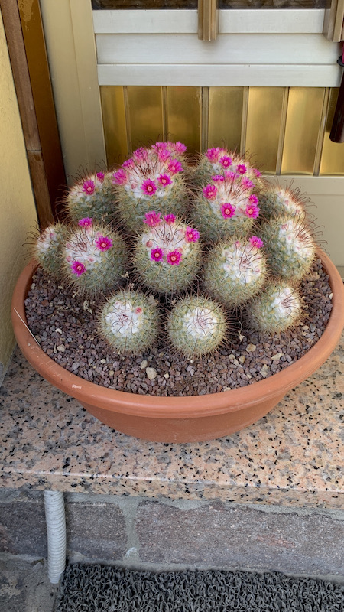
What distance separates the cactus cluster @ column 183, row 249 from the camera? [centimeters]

96.3 cm.

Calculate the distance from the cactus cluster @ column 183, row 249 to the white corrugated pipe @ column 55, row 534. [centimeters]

43.7 cm.

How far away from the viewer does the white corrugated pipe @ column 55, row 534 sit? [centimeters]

113.3 cm.

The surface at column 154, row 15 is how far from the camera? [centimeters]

114.0 cm.

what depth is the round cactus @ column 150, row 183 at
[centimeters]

100.1 cm.

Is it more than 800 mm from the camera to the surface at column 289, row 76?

Yep.

